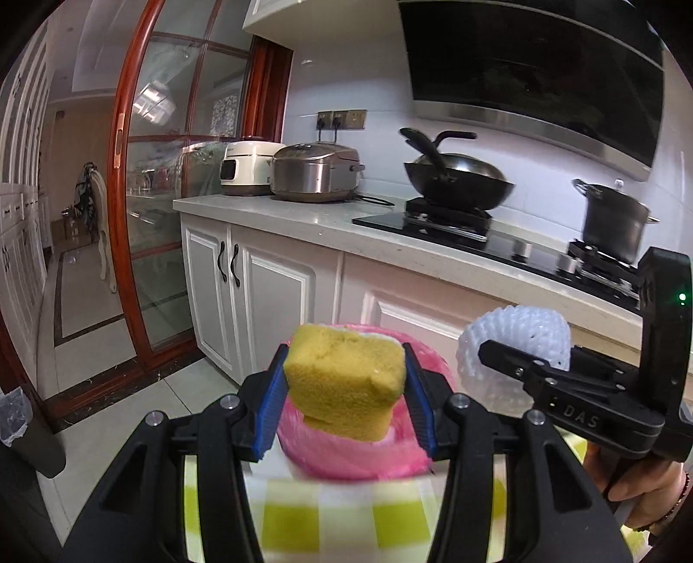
Question: Give me the depth of pixel (207, 160). (Unit: inches) Roughly is fine. Leave out the unit.
Answer: 42

Question: Would you say pixel (319, 477) is behind pixel (276, 405), depth-wise, from the camera's view?
Answer: Yes

Question: Check if pixel (343, 119) is closer to camera than pixel (515, 244).
Answer: No

Question: Pixel (383, 130) from pixel (207, 160), distance? (Unit: inches) Roughly is fine. Leave out the unit.
Answer: 32

